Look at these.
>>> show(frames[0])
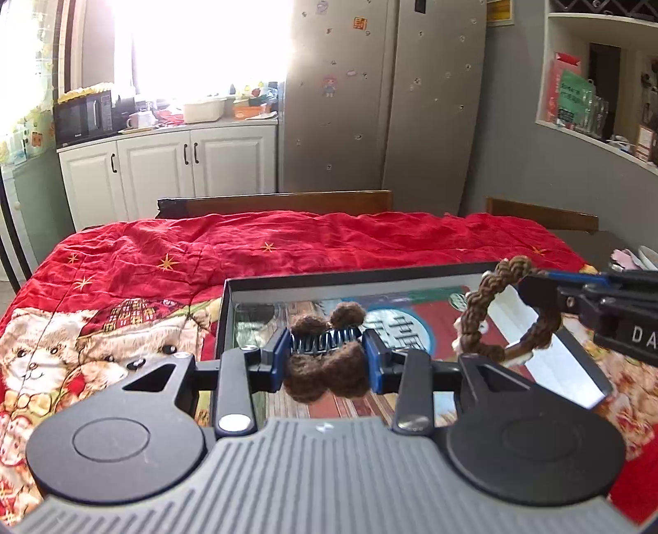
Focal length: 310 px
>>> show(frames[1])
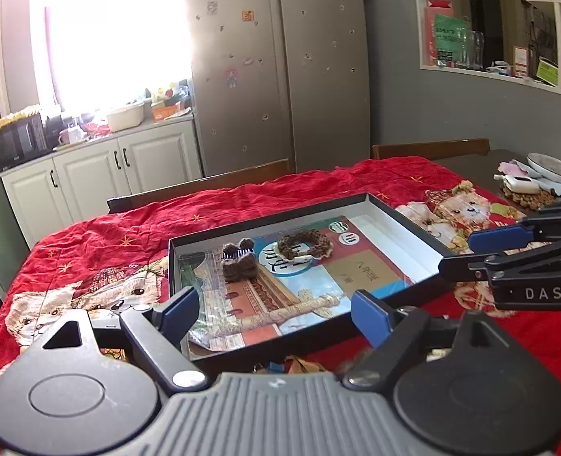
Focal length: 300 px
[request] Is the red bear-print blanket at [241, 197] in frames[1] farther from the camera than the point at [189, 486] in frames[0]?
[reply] Yes.
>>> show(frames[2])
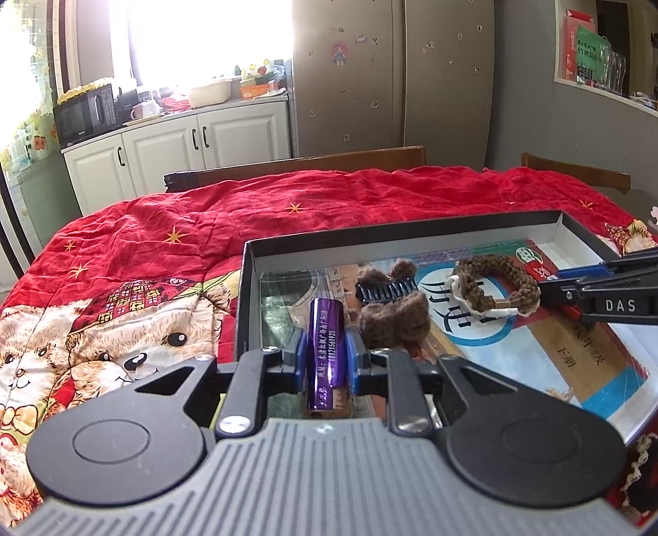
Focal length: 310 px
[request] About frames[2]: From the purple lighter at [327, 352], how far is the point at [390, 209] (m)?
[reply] 0.214
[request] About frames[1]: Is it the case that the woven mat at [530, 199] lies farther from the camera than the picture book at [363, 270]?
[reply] Yes.
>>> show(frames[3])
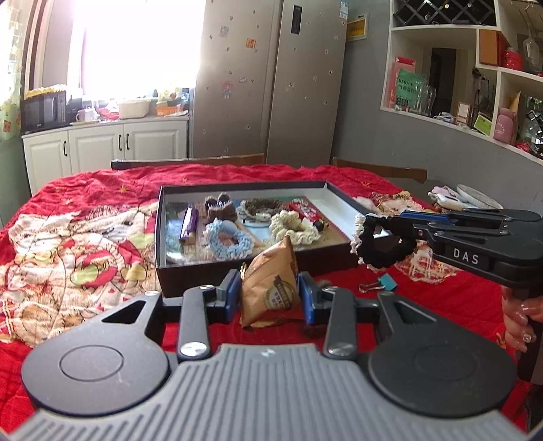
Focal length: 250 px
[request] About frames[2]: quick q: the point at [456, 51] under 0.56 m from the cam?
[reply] No.
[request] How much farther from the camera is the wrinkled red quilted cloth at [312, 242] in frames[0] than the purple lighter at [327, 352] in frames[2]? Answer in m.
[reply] 0.270
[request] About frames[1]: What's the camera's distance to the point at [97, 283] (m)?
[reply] 0.384
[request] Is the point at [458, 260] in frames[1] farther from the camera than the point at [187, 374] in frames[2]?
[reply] Yes.
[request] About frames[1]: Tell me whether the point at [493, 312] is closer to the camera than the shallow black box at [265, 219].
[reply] Yes.
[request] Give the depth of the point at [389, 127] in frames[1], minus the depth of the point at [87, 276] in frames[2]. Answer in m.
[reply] 1.248
